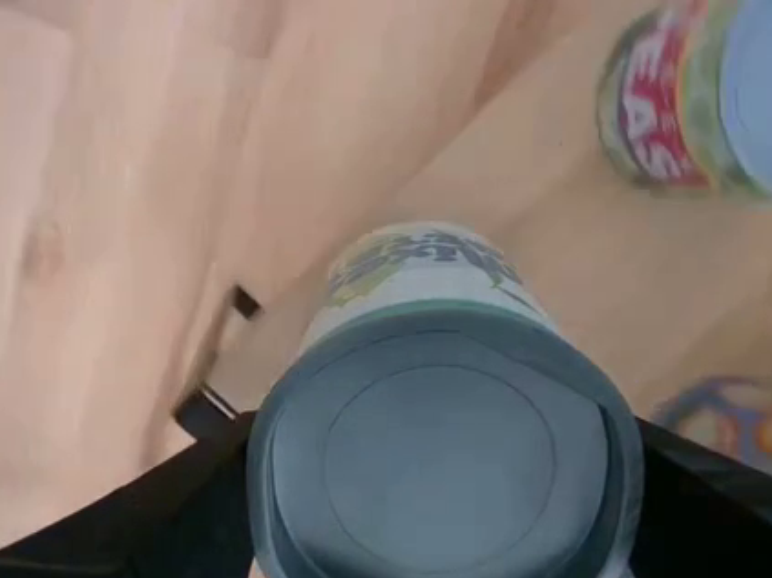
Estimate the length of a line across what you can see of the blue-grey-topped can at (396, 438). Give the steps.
True size: about 5.8 cm
Opposite edges: (252, 438), (637, 438)
Size in pixels = 637 - 252 = 385 px
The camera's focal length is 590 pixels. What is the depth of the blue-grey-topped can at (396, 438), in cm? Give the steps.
Depth = focal length * true size / size in pixels = 590 * 5.8 / 385 = 8.9 cm
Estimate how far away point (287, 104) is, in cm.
31.3
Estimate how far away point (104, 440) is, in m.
0.338
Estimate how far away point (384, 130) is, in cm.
32.4
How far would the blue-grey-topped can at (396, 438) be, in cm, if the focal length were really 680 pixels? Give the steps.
Depth = focal length * true size / size in pixels = 680 * 5.8 / 385 = 10.2 cm
